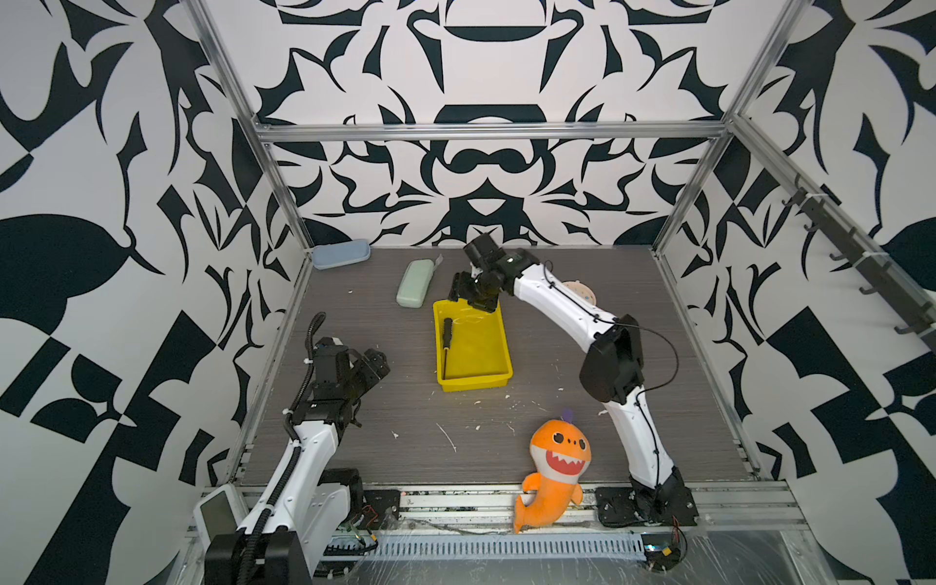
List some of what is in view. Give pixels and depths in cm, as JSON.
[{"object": "black handled screwdriver", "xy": [448, 321], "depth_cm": 102.8}, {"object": "orange shark plush toy", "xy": [559, 446], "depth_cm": 75.2}, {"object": "green zippered case", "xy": [414, 287], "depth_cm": 108.5}]
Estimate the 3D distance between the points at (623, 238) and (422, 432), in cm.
90.1
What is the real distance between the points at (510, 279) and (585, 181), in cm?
58.4
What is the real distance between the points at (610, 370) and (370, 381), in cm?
47.8
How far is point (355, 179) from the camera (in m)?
1.08
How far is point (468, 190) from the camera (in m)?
1.12
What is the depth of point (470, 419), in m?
0.88
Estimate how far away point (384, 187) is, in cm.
111.3
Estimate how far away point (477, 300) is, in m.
0.83
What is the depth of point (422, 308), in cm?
108.0
